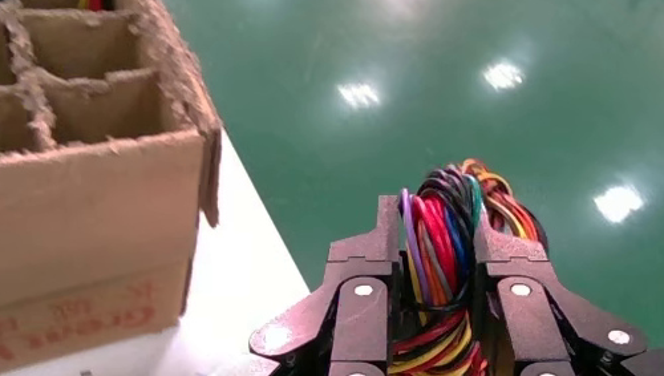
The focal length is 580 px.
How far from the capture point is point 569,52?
2.83 metres

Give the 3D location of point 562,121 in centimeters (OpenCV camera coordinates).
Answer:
(100.2, -29.0, 244.1)

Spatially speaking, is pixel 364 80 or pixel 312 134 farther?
pixel 364 80

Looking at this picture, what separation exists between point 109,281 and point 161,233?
0.07 m

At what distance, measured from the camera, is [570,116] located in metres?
2.49

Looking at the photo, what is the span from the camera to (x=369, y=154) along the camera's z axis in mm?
1990

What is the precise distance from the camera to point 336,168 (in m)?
1.90

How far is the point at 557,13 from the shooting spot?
3.05 m

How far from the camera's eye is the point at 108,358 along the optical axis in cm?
55.7

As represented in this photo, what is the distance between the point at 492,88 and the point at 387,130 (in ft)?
2.12

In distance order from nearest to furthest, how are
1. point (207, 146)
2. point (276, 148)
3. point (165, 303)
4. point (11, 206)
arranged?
1. point (11, 206)
2. point (207, 146)
3. point (165, 303)
4. point (276, 148)

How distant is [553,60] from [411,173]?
1233 millimetres

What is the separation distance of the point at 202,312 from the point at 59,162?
28.2 cm

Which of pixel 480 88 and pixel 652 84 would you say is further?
pixel 652 84

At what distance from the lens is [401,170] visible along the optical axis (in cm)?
198.2

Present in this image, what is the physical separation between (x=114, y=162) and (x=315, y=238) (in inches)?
52.63

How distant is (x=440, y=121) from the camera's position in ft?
7.24

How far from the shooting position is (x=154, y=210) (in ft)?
1.41

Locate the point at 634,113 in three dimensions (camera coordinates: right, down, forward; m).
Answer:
(1.446, -0.359, 2.650)

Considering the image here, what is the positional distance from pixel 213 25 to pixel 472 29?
47.62 inches

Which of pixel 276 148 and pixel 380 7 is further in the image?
pixel 380 7

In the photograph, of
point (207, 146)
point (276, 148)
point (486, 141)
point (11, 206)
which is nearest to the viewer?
point (11, 206)

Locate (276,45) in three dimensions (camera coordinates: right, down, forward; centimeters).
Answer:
(-19.8, -52.6, 220.6)
